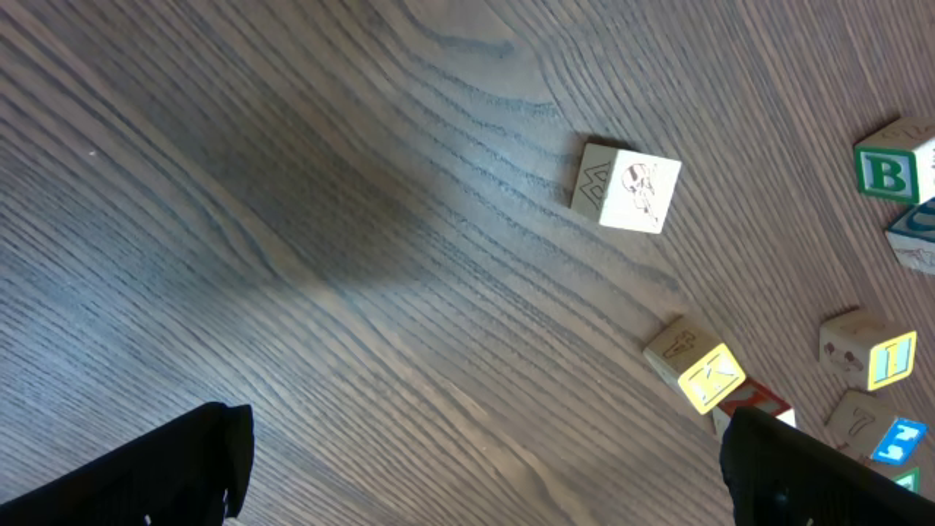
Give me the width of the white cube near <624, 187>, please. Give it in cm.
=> Close to 3.8 centimeters.
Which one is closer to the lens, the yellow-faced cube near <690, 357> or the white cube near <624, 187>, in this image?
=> The closer one is the white cube.
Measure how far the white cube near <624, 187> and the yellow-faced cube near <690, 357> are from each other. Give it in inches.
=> Looks like 3.8 inches.
